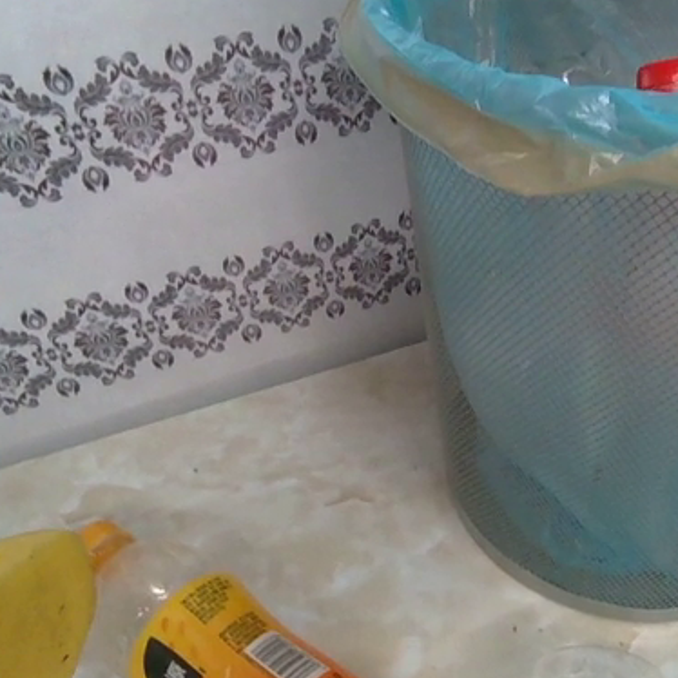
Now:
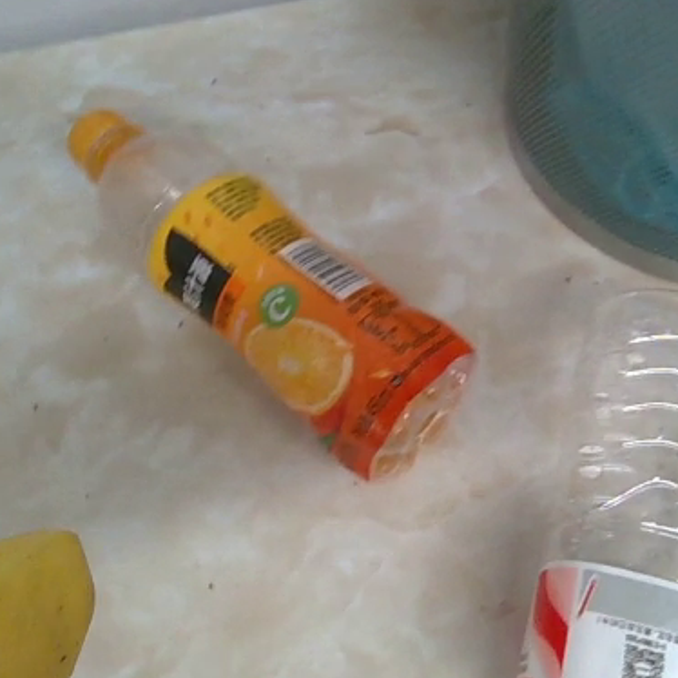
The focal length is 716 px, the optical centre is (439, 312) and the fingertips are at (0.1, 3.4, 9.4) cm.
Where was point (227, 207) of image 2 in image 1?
[200, 611]
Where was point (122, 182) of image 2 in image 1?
[111, 589]
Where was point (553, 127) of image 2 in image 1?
[484, 486]
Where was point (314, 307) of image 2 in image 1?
out of view
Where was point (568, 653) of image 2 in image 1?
out of view
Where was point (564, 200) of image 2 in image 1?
[503, 552]
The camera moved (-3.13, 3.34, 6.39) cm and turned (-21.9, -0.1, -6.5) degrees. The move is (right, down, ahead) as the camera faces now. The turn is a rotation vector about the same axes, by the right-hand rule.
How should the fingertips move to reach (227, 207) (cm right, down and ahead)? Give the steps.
Same point in image 1: (200, 611)
Lens distortion: small
With the camera's turn undone = (200, 611) rotated by (21.9, 0.1, 6.5) degrees = (203, 296)
Disparity in y = 296 - 207 = 89 px
Pixels from centre = 296 - 312 = -16 px
Depth = (focal length · move down - pixels from centre · move ahead) / disparity = (716 · 3.34 - (-16) · 6.39) / 89 = (2391.44 - (-102.24)) / 89 = 2493.68 / 89 = 28.0 cm
Right of the camera = (x - centre x) · depth / focal length = (227 - 439) · 28.0 / 716 = -8.3 cm
Down from the camera = (y - centre y) · depth / focal length = (207 - 312) · 28.0 / 716 = -4.1 cm
From the fingertips = (right, down, depth) - fingertips = (-8.3, -4.1, 28.0) - (0.1, 3.4, 9.4) = (-8.4, -7.5, 18.6) cm
Between the fingers? no
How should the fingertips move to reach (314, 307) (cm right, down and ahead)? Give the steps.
Same point in image 1: out of view, so can't triangulate
Estimated depth ≈ 25.5 cm
Right of the camera = (x - centre x) · depth / focal length = (314 - 439) · 25.5 / 716 = -4.5 cm
Down from the camera = (y - centre y) · depth / focal length = (307 - 312) · 25.5 / 716 = -0.2 cm
From the fingertips = (right, down, depth) - fingertips = (-4.5, -0.2, 25.5) - (0.1, 3.4, 9.4) = (-4.6, -3.6, 16.1) cm
Between the fingers? no
